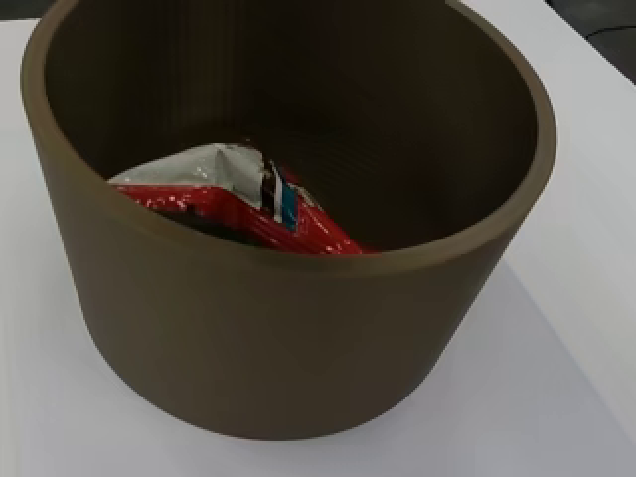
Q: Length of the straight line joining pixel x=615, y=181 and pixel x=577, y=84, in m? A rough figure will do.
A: 0.11 metres.
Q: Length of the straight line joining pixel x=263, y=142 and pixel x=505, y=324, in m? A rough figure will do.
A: 0.15 metres.
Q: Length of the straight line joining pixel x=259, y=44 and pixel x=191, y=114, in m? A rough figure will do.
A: 0.05 metres.
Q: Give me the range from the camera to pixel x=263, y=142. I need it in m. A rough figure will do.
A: 0.31 metres.
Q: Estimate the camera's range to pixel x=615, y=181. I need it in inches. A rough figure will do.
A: 16 inches.
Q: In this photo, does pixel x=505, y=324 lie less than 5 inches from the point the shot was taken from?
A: Nope.
